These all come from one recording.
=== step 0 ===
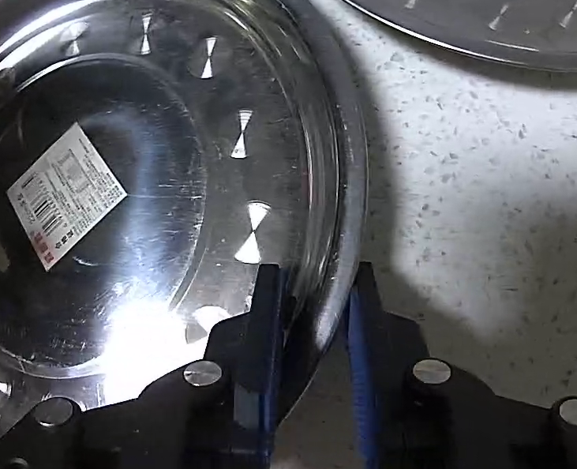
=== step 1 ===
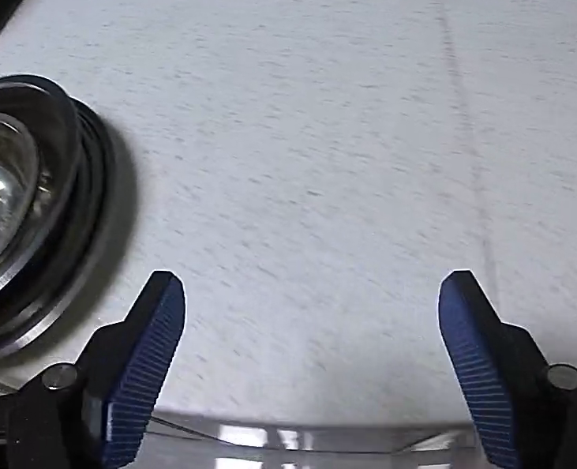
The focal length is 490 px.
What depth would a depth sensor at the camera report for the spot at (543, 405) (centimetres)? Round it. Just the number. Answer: 7
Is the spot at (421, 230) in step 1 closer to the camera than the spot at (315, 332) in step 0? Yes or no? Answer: No
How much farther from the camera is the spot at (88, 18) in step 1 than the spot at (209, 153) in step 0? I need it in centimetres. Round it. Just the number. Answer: 25
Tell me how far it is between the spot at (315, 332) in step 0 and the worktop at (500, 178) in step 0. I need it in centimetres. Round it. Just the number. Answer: 7
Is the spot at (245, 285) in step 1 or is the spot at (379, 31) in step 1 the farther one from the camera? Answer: spot at (379, 31) in step 1
